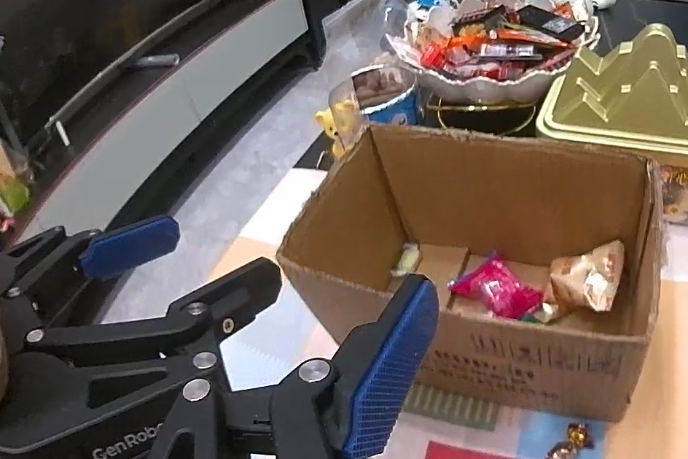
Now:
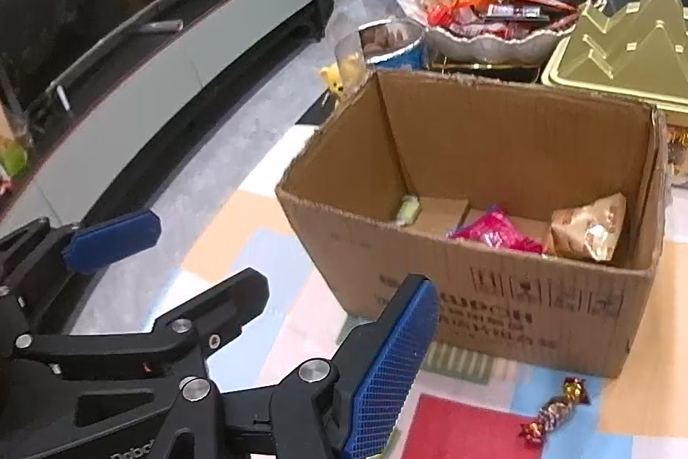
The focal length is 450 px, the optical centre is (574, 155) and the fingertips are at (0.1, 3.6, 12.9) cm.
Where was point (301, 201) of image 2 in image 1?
[302, 269]
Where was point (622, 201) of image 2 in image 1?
[620, 248]
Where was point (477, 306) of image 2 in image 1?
[480, 364]
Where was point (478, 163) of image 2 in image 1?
[476, 213]
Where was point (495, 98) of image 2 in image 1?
[489, 153]
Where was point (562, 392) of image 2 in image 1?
[566, 437]
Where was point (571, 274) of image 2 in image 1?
[569, 341]
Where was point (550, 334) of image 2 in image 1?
[552, 388]
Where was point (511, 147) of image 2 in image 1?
[508, 198]
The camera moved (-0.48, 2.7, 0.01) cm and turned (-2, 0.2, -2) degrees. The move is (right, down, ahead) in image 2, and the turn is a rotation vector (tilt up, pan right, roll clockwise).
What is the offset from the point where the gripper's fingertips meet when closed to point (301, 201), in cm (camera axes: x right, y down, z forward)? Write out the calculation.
Same point in image 1: (302, 269)
Lens distortion: too large to triangulate
Depth by eye ≈ 23.0 cm
Right of the camera ≈ -16.2 cm
Down from the camera ≈ 2.7 cm
From the fingertips = (right, down, depth) − fingertips = (-16.2, 2.7, 23.0) − (0.1, 3.6, 12.9) = (-16.3, -0.9, 10.1) cm
If I closed now, would that point be between the fingertips? no
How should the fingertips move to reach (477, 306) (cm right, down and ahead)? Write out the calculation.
Same point in image 1: (480, 364)
Lens distortion: too large to triangulate
Depth by eye ≈ 25.9 cm
Right of the camera ≈ -5.9 cm
Down from the camera ≈ 9.2 cm
From the fingertips = (right, down, depth) − fingertips = (-5.9, 9.2, 25.9) − (0.1, 3.6, 12.9) = (-6.0, 5.6, 13.0) cm
If I closed now, would that point be between the fingertips? no
